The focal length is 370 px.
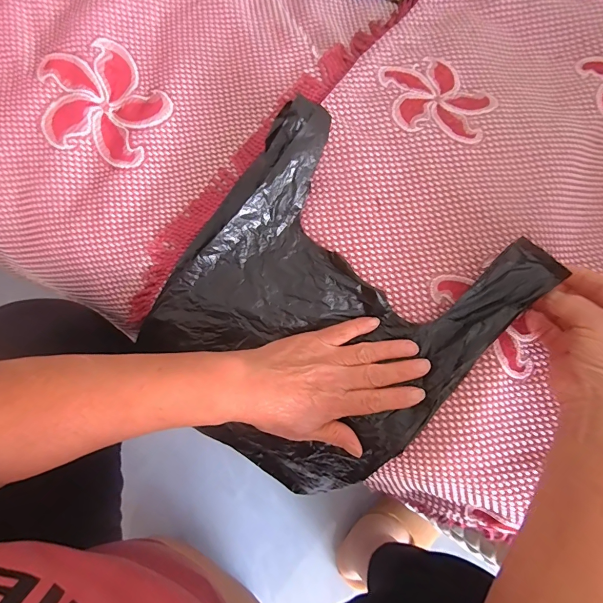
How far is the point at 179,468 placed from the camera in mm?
708

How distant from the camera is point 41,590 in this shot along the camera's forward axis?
0.221 meters

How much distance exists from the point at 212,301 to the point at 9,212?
0.843 ft

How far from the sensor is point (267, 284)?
343mm

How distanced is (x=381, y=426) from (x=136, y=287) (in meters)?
0.275

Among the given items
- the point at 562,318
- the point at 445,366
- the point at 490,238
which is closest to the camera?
the point at 562,318

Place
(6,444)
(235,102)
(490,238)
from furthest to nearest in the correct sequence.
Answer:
(235,102)
(490,238)
(6,444)

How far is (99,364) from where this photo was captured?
27.9 centimetres

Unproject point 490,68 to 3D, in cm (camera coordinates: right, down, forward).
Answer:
(20.7, -25.5, 40.2)

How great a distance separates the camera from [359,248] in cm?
34.7

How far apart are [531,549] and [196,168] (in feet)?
1.377

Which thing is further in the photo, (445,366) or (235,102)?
(235,102)

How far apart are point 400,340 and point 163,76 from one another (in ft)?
1.224

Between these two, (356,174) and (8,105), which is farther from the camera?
(8,105)

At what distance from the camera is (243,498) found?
2.308 ft

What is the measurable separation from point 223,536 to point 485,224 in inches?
27.09

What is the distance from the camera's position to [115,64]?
0.399 m

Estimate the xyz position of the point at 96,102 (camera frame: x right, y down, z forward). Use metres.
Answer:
(-0.219, -0.213, 0.392)

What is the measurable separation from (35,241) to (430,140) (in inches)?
17.01

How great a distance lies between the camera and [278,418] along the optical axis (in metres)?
0.304

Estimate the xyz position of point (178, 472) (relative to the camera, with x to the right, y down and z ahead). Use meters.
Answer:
(-0.236, 0.329, 0.706)

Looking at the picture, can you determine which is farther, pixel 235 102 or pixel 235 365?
pixel 235 102

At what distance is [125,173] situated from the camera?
0.377 metres
